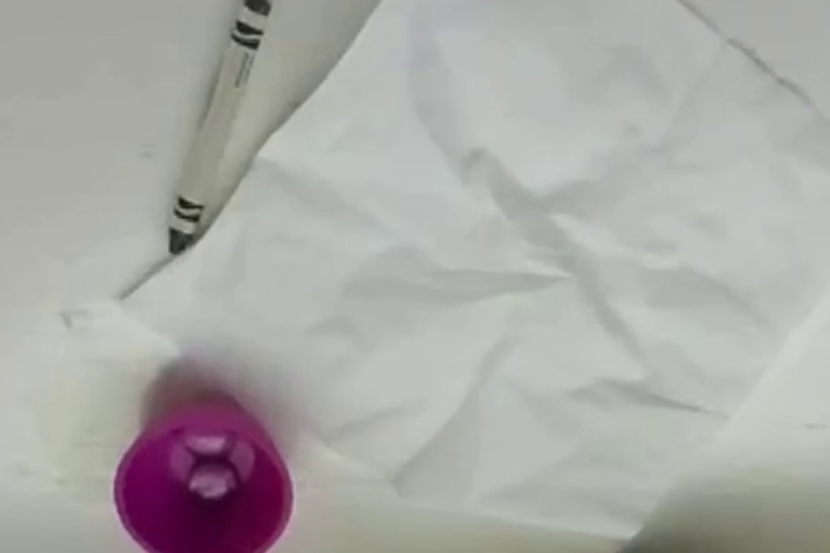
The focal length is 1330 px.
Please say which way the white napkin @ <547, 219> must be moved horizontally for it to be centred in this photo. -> Left.
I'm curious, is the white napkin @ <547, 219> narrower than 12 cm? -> No.
